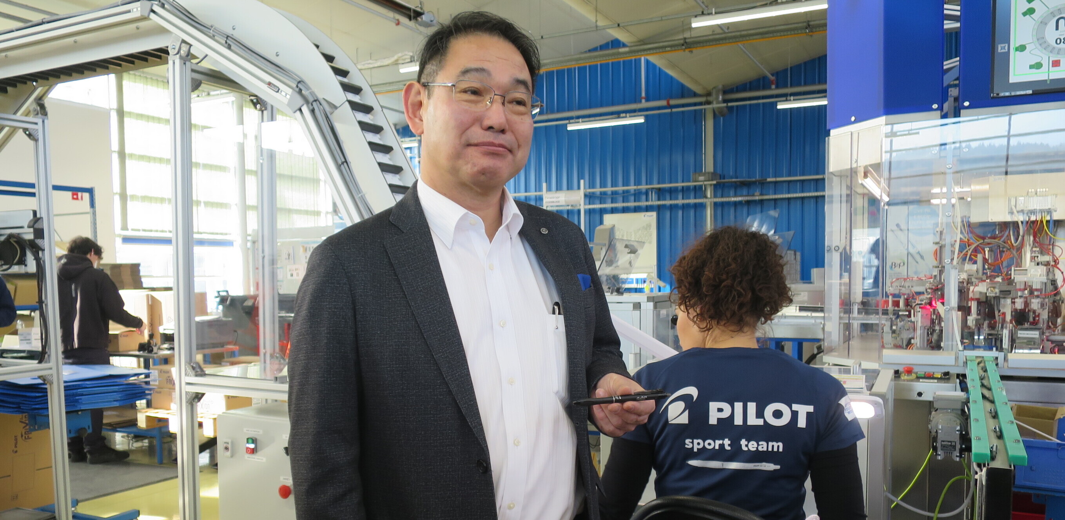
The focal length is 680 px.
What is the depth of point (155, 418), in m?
5.266
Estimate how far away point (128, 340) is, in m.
6.043
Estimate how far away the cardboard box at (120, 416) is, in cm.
548.4
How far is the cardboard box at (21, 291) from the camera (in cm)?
388.3
